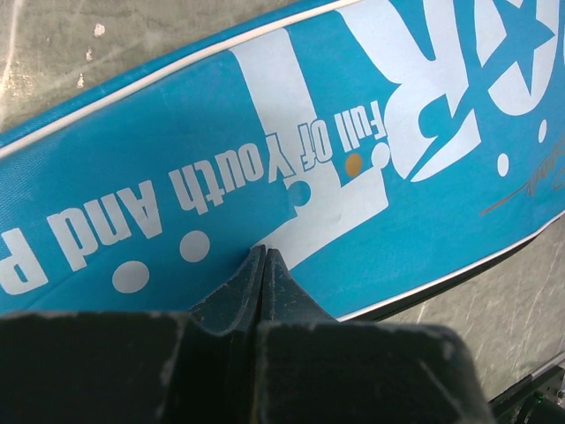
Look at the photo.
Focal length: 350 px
Query: What's the camera's distance to the spot at <508, 303>? Measure in centimeters.
Result: Roughly 36.2 centimeters from the viewpoint.
Query: From where this photo was taken, how far away is the spot at <110, 382>? Measure in centimeters.
Result: Its depth is about 3.0 centimeters.
Query: distance from the spot at <93, 166> to the spot at <477, 93>? Measure in centimeters.
Result: It comes to 21.7 centimeters.
Query: Check: the spot at <442, 265> nearer than 50 centimeters to camera? (Y/N)
Result: Y
Query: How far does the spot at <85, 170> lie from the point of view of this shot? Measure in centimeters.
Result: Somewhere near 12.0 centimeters.
Query: How far is the spot at <93, 166> from me, looking through this camera? Measure in centimeters.
Result: Approximately 12.1 centimeters.
Query: Checking: how far is the spot at <508, 303> from the spot at <442, 265>? Measure in centimeters.
Result: Roughly 20.0 centimeters.
Query: In this picture, how far from the camera is the spot at <477, 93>? Measure in centimeters.
Result: Its depth is about 21.3 centimeters.
